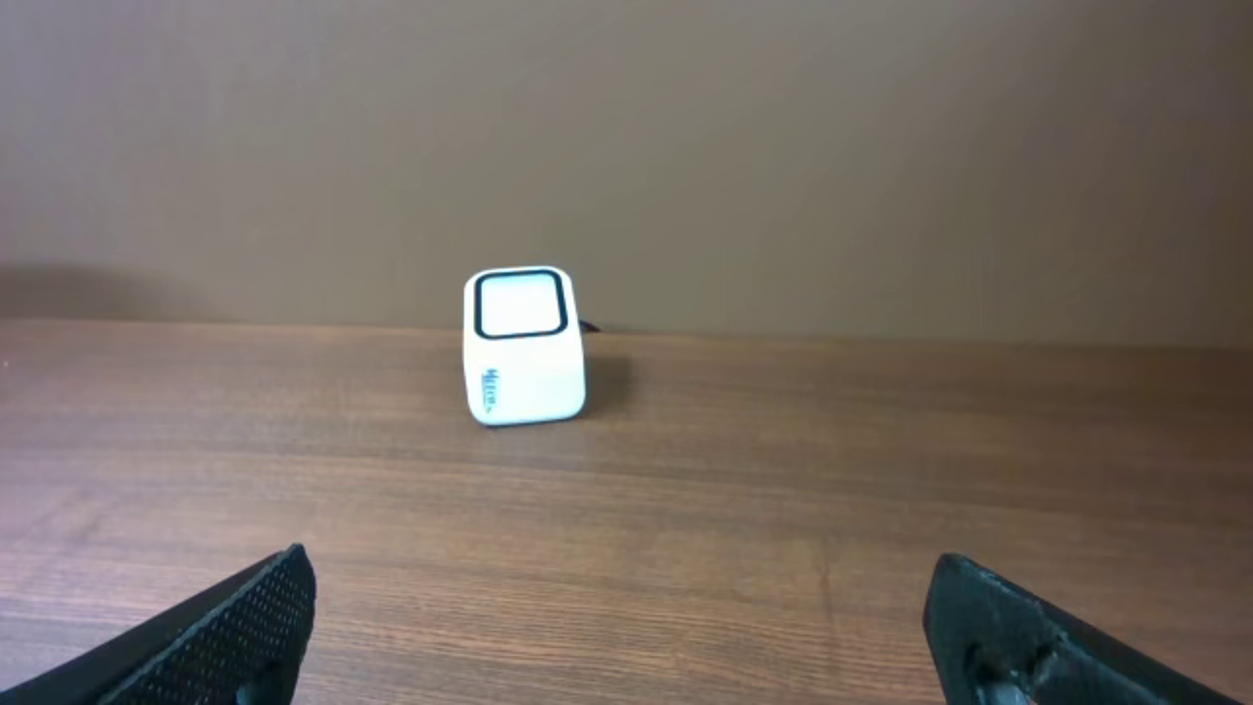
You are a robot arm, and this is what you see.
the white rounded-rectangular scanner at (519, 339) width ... 87 mm
